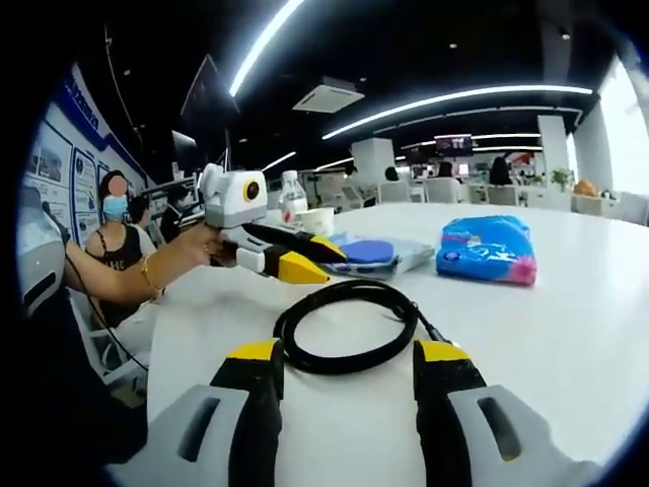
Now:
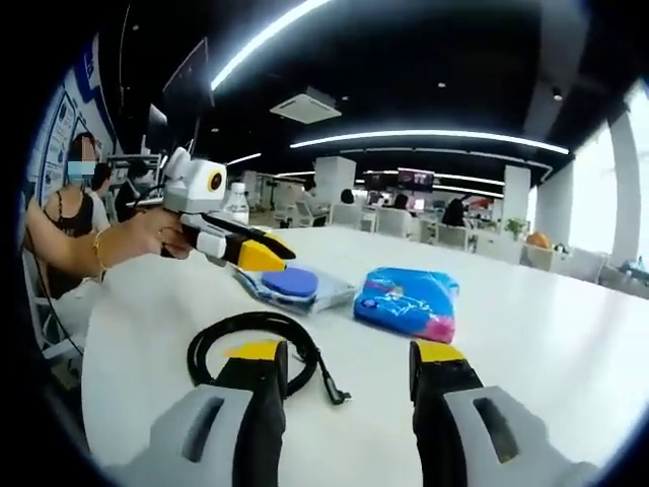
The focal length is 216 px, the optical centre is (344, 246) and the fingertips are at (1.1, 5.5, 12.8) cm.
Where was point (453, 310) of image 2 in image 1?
[531, 249]
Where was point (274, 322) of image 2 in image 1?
[361, 289]
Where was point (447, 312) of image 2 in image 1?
[527, 252]
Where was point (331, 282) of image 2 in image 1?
[406, 245]
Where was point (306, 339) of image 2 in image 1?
[401, 298]
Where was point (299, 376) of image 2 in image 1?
[400, 336]
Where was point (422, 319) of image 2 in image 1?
[503, 262]
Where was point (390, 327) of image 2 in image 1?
[474, 276]
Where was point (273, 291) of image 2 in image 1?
[350, 263]
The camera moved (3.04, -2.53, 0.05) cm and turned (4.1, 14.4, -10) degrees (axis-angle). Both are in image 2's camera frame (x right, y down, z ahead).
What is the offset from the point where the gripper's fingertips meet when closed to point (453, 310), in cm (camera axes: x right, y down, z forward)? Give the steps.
Same point in image 1: (531, 249)
Lens distortion: large, but it mostly cancels out here
Corrected for the turn = (531, 249) rotated by (-4.1, -14.4, 10) degrees = (449, 286)
Disparity in y = 286 - 310 = -24 px
Pixels from centre = 286 - 246 = 40 px
Depth = (focal length * move down - pixels from centre * move ahead) / disparity = (216 * (-2.53) - 40 * 0.05) / (-24) = (-546.48 - 2) / (-24) = -548.48 / (-24) = 22.9 cm
Right of the camera: about 13.1 cm
Down from the camera: about 7.7 cm
Offset = (right, down, depth) - fingertips = (13.1, 7.7, 22.9) - (1.1, 5.5, 12.8) = (12.0, 2.2, 10.1) cm
Is that point where the fingertips would close? no
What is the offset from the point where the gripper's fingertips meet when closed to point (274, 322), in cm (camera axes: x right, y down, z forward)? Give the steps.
Same point in image 1: (361, 289)
Lens distortion: too large to triangulate
Estimated depth: about 22.8 cm
Right of the camera: about -8.0 cm
Down from the camera: about 8.6 cm
Offset = (right, down, depth) - fingertips = (-8.0, 8.6, 22.8) - (1.1, 5.5, 12.8) = (-9.1, 3.1, 10.0) cm
Is that point where the fingertips would close? no
